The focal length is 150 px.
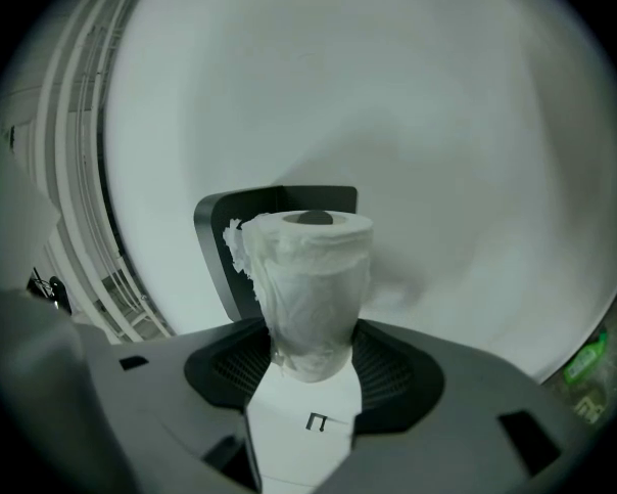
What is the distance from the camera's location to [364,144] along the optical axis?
121 millimetres

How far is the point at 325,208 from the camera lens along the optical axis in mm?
155

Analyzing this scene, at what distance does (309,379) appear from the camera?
0.291ft

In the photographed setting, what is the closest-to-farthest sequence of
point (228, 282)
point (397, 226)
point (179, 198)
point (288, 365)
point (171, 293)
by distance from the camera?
point (288, 365) < point (228, 282) < point (397, 226) < point (179, 198) < point (171, 293)

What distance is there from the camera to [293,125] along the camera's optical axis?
133 mm

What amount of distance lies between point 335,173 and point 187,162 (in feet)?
0.829

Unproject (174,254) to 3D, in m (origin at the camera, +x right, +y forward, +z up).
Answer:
(-0.367, 0.345, -0.022)

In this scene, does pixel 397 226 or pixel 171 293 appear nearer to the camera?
pixel 397 226

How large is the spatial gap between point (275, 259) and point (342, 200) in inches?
4.32

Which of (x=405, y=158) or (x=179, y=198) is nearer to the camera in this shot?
(x=405, y=158)

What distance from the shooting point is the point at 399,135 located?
10.6cm

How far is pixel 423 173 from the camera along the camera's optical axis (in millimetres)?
112

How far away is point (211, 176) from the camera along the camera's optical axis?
0.643ft

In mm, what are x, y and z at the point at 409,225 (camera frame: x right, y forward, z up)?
(100, 136, 21)

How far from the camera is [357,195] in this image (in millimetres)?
143

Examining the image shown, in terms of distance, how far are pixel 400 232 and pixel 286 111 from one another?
0.570 feet

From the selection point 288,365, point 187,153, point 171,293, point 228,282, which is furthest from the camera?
point 171,293

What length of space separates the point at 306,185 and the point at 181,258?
386 millimetres

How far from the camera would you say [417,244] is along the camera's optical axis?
141mm

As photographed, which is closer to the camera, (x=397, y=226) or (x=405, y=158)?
(x=405, y=158)

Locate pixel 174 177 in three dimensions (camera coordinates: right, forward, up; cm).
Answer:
(-26.4, 23.1, 13.4)
